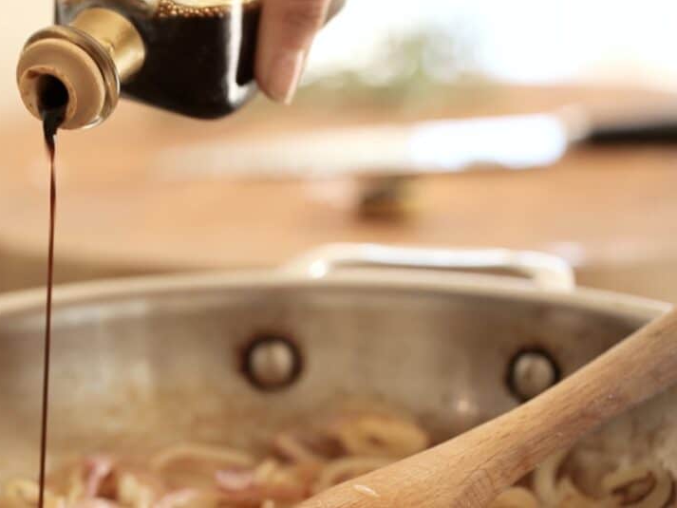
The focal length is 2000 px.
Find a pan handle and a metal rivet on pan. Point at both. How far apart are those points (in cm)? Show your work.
Pan handle: at (438, 261), depth ≈ 76.6 cm
Metal rivet on pan: at (272, 362), depth ≈ 70.4 cm
Offset in the image plane ≈ 7.5 cm
Depth offset = 76.6 - 70.4 = 6.2 cm
Straight-line distance = sqrt(offset in the image plane^2 + depth offset^2) = sqrt(7.5^2 + 6.2^2) = 9.7 cm
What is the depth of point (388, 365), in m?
0.704
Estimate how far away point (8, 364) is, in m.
0.681
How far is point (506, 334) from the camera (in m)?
0.689
